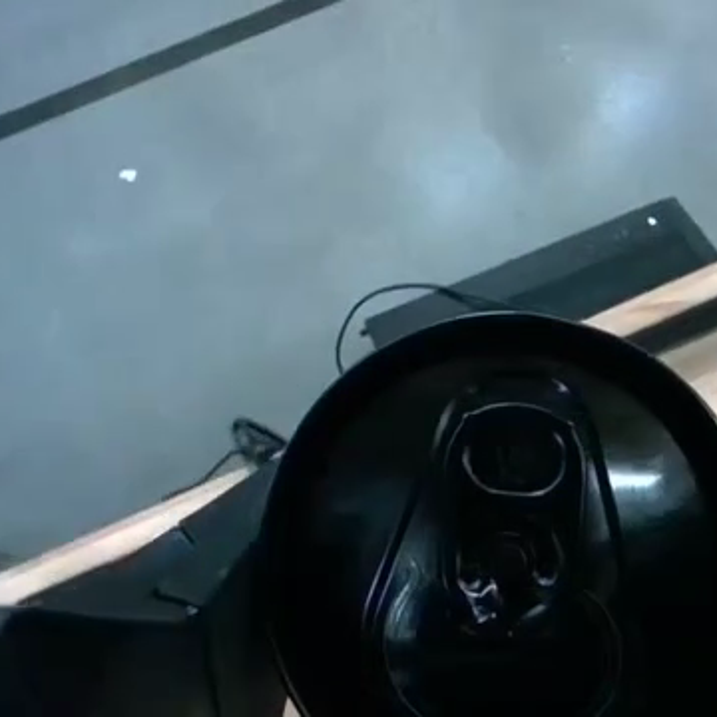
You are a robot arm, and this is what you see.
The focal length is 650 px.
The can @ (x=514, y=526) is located 3.8 cm from the end effector's fingertips.
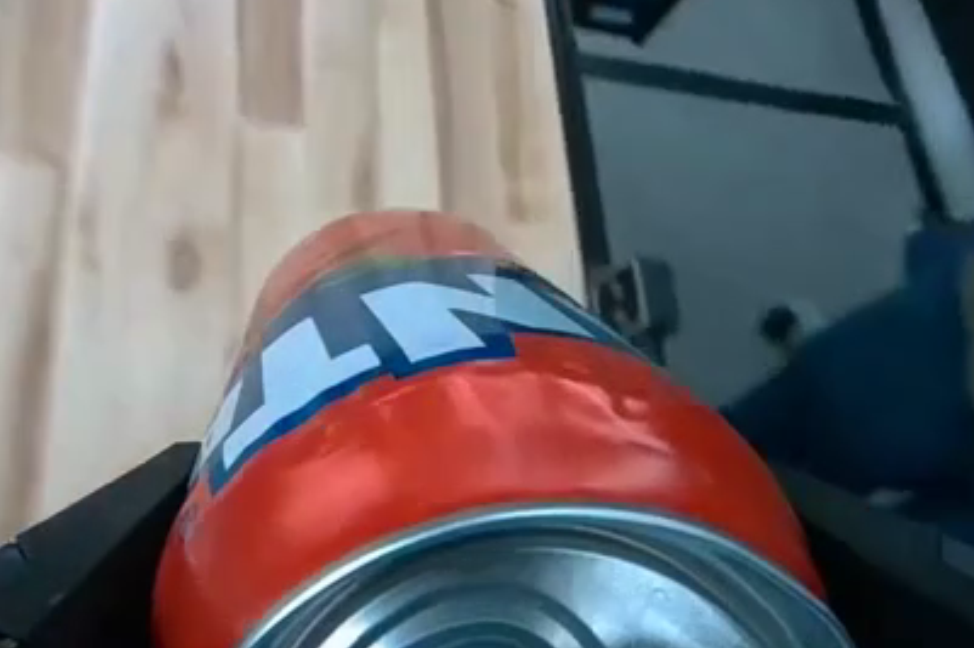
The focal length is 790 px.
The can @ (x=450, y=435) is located 5.2 cm from the end effector's fingertips.
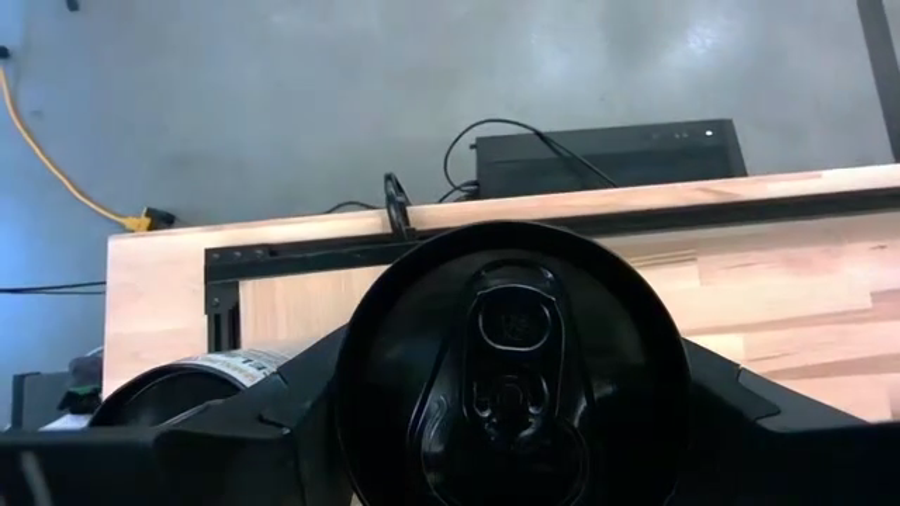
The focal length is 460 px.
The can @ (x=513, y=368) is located 3.8 cm from the end effector's fingertips.
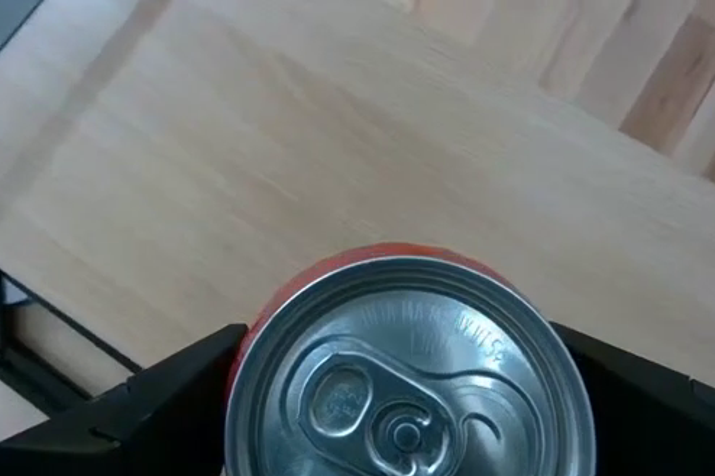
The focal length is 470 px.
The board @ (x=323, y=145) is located 12.4 cm from the end effector's fingertips.
